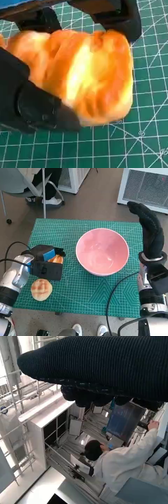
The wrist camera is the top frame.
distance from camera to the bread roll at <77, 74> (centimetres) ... 11.9
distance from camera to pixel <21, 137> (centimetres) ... 17.0
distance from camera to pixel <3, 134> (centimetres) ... 17.5
